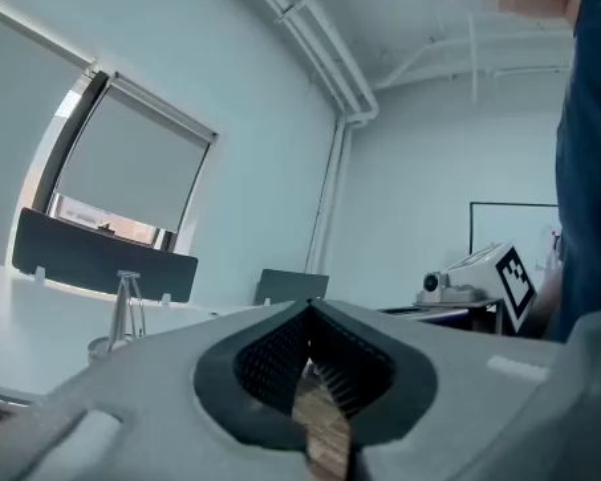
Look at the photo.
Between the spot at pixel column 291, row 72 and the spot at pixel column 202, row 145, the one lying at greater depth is the spot at pixel column 291, row 72.
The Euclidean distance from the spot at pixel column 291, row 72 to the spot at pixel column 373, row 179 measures 1.31 meters.
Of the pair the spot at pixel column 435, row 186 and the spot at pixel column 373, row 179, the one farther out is the spot at pixel column 373, row 179.
